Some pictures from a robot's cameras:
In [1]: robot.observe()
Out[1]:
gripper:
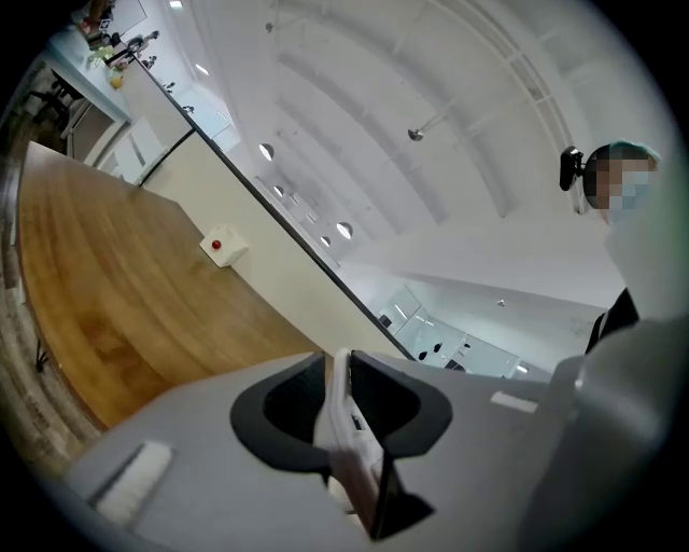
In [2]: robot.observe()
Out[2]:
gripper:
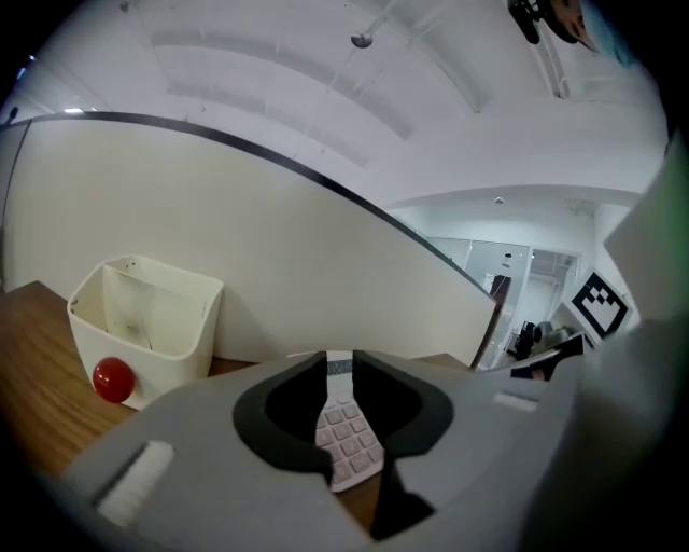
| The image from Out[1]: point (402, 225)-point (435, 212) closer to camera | Point (435, 212). |
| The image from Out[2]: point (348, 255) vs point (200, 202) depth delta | 0.09 m. |
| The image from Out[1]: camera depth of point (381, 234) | 4.57 m. |
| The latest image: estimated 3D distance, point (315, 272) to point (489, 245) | 4.19 m. |
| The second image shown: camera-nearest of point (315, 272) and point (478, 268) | Point (315, 272). |
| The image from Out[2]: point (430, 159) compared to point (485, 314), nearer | Point (485, 314). |
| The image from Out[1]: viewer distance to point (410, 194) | 3.21 m. |
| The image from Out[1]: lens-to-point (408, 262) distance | 3.33 m. |
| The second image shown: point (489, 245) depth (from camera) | 2.82 m. |
